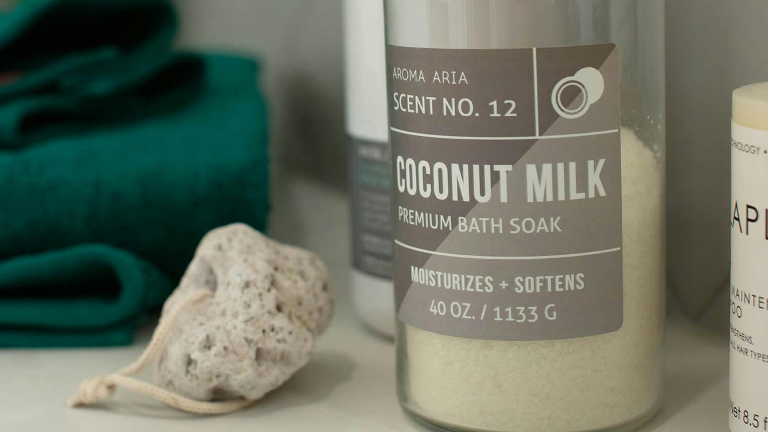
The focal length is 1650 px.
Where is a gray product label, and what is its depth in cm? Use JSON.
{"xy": [505, 189], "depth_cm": 63.6}
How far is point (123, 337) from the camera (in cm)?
79.5
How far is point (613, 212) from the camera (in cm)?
64.5
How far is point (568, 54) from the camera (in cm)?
62.9
